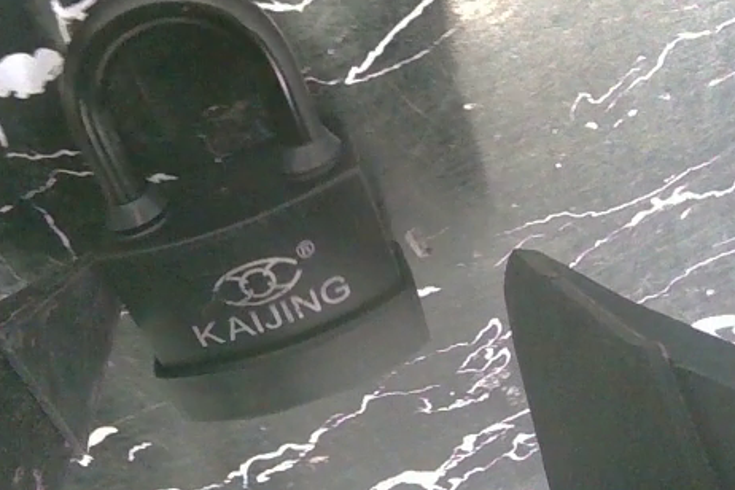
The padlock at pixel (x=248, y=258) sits 1.0 inches from the gripper's fingertips.
